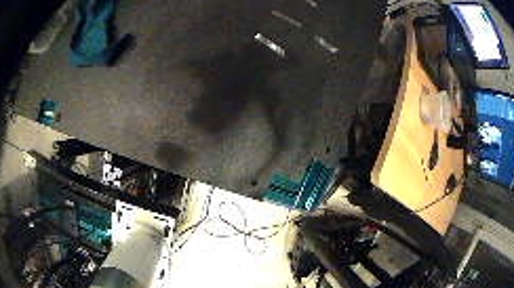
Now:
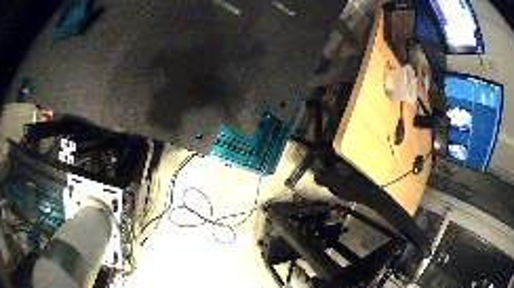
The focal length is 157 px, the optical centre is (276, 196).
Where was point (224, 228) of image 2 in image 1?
[256, 239]
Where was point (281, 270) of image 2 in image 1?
[308, 283]
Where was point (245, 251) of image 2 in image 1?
[274, 262]
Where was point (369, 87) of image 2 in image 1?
[406, 117]
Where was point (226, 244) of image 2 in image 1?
[257, 255]
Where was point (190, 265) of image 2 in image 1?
[220, 272]
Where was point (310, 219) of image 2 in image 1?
[341, 235]
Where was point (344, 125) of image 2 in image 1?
[382, 156]
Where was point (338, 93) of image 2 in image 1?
[370, 107]
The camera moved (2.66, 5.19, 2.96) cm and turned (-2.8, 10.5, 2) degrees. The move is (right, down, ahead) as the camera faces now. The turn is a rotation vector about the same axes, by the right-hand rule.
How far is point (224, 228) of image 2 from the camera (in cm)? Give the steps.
Match in image 1: (256, 239)
Lens distortion: small
Corrected for the turn = (256, 239) rotated by (2.8, -10.5, -2) degrees = (228, 234)
Shift in y = 234 - 228 = 6 px, too small to triangulate
Estimated depth: about 117.3 cm
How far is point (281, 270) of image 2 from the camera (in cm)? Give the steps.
Match in image 1: (308, 283)
Lens distortion: too large to triangulate
Estimated depth: about 166.7 cm
